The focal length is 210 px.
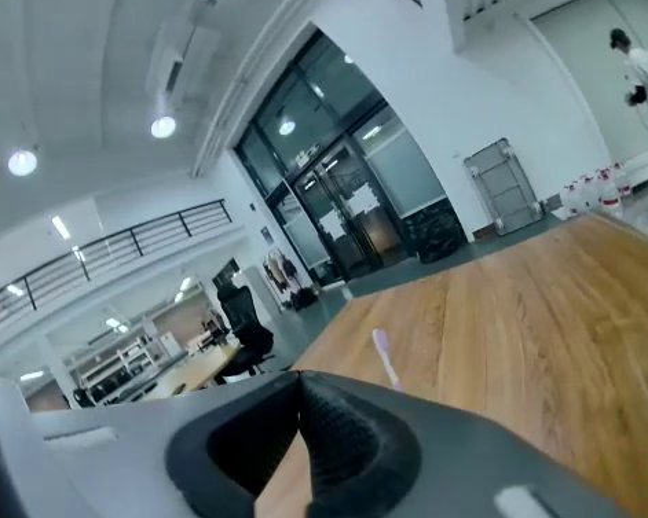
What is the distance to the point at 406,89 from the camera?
2.224 metres

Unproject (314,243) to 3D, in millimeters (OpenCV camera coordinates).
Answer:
(-207, -331, 4462)

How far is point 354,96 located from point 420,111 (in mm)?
1185

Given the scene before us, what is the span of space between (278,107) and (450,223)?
3.846 m

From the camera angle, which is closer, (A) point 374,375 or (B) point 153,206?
(A) point 374,375

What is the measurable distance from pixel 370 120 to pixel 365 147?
1.457 ft

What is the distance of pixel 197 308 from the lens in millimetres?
6536

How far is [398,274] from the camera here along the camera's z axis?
10.224 feet

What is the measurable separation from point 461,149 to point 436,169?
40.8cm

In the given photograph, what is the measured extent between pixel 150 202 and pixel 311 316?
4.394m

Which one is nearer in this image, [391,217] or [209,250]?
[391,217]

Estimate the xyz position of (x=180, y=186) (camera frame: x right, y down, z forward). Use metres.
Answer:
(-3.555, -1.895, 4.368)

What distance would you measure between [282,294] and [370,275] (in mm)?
2155

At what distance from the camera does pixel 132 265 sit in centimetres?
276.3

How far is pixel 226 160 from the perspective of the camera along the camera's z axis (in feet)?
14.607

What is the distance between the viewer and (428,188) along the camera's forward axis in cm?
284.7

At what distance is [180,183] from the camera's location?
4385 millimetres

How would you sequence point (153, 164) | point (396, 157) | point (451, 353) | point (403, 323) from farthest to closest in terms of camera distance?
point (153, 164) → point (396, 157) → point (403, 323) → point (451, 353)

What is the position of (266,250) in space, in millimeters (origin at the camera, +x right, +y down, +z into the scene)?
(-1394, -209, 4859)

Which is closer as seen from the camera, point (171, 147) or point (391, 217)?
point (391, 217)

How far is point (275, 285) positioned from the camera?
4644 millimetres

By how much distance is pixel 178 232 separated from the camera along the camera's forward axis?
3974 mm

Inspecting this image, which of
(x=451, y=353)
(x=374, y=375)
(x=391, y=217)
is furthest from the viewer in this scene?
(x=391, y=217)
